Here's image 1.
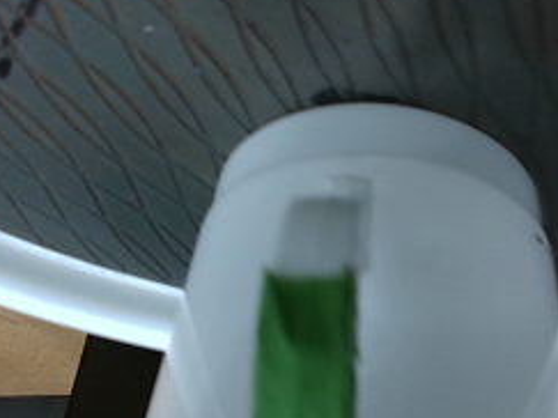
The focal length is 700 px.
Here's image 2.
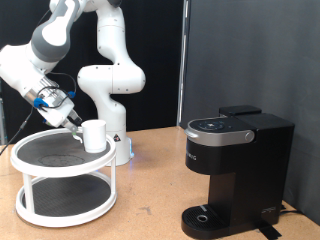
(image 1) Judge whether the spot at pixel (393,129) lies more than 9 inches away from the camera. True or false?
false
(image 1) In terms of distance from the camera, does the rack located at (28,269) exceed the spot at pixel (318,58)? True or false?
true
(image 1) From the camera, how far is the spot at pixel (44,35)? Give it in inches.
4.6 inches
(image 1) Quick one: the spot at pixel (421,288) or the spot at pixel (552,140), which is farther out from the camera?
the spot at pixel (552,140)
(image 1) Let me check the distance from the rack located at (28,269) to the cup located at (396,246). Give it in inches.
4.0 inches
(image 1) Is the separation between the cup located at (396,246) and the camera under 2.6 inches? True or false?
false
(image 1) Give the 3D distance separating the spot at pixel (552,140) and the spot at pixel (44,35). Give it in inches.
3.4 inches
